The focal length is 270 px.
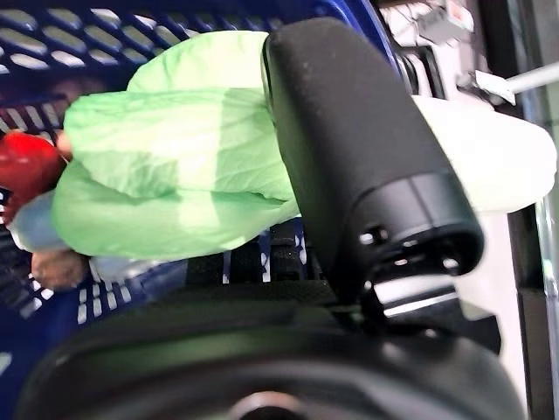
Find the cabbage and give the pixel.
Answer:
[175, 166]

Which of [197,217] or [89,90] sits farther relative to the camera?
[89,90]

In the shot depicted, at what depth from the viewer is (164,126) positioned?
118 mm

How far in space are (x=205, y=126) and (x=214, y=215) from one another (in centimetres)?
4.2

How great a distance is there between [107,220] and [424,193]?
0.405ft

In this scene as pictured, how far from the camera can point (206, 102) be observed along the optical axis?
0.129m

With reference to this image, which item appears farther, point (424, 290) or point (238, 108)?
point (238, 108)

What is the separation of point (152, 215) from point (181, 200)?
0.047 feet

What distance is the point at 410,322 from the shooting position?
2.13 inches

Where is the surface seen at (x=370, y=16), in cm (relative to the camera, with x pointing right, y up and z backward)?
(9.3, 18.7, -26.3)

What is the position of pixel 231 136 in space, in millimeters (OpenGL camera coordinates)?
(-21, 33, -126)

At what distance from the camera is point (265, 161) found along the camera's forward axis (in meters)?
0.126

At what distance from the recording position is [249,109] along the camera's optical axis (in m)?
0.128

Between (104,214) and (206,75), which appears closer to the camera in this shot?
(104,214)

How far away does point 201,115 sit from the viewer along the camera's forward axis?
0.411ft

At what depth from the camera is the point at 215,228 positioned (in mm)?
126

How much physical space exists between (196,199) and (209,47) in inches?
4.07

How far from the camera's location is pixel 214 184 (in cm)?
12.7
